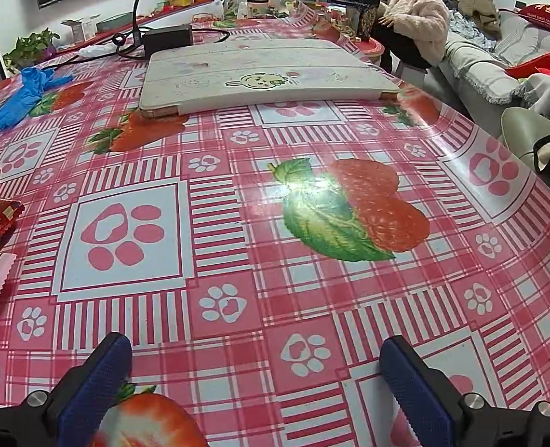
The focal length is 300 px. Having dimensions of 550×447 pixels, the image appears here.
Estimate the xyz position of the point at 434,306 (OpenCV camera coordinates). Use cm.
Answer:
(7.6, 3.7, 12.2)

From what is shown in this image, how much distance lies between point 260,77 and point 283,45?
0.129 metres

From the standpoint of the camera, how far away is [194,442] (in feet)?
0.266

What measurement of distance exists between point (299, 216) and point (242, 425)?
0.102 meters

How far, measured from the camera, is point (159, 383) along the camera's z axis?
3.73 inches

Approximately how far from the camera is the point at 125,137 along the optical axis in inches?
7.83

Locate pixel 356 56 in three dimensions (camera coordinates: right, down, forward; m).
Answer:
(0.113, -0.228, 0.349)

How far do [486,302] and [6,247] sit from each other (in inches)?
10.88

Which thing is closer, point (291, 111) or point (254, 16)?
point (291, 111)

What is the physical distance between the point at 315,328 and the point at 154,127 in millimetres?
186

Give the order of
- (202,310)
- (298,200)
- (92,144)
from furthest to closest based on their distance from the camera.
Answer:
(92,144), (298,200), (202,310)

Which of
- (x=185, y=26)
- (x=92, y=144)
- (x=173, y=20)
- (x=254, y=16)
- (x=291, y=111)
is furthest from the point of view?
(x=173, y=20)

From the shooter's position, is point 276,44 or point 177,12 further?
point 177,12

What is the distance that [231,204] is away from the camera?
155 millimetres

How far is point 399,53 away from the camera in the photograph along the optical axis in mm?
1516

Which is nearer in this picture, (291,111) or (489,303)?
(489,303)

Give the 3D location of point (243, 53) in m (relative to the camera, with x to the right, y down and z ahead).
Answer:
(-0.033, -0.198, 0.303)

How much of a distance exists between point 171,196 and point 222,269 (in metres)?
0.056

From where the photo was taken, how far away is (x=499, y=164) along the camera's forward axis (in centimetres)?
16.6

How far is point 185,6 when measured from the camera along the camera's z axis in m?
2.390

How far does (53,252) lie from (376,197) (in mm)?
184

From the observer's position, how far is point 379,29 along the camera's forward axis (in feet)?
4.540

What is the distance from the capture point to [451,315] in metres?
0.119
